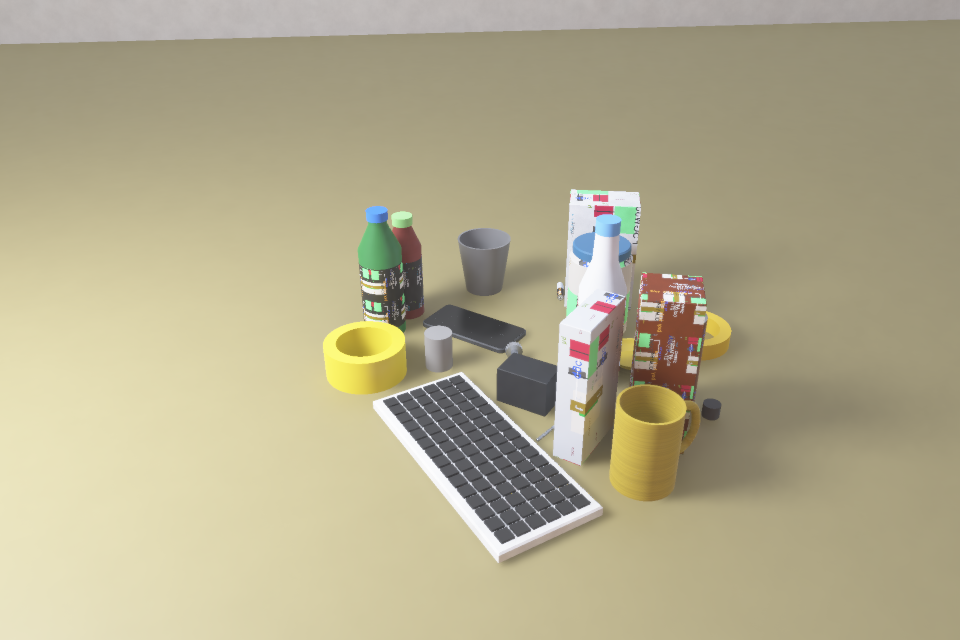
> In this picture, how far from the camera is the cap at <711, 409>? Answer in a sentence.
The camera sees the cap at <711, 409> at a depth of 0.978 m.
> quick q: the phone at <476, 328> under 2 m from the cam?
yes
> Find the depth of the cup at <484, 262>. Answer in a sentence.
The cup at <484, 262> has a depth from the camera of 1.233 m.
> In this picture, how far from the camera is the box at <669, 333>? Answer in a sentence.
The distance from the camera to the box at <669, 333> is 0.854 m.
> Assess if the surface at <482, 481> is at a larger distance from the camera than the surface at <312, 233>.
no
